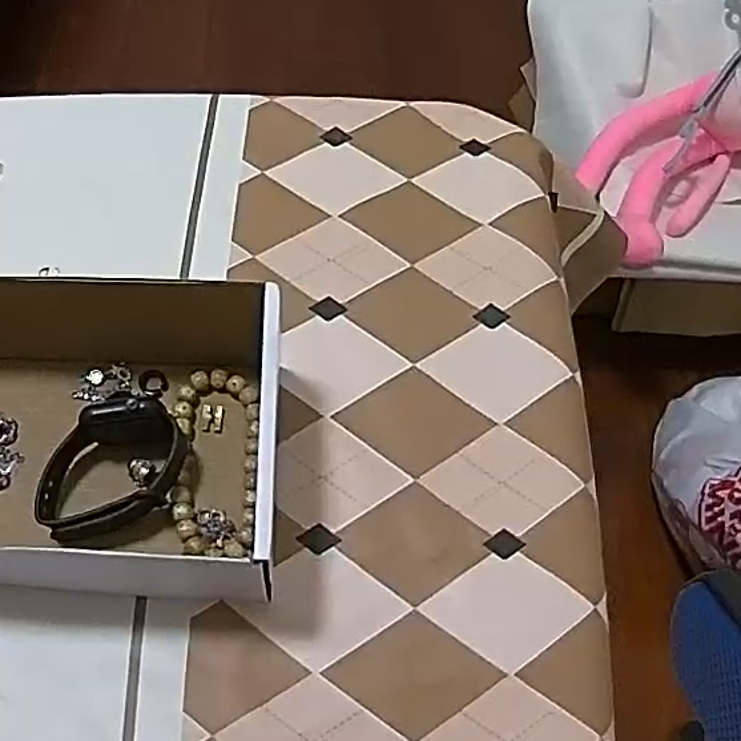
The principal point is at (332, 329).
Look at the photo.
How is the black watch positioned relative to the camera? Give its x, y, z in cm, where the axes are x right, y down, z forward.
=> (-8.6, 3.3, 35.0)
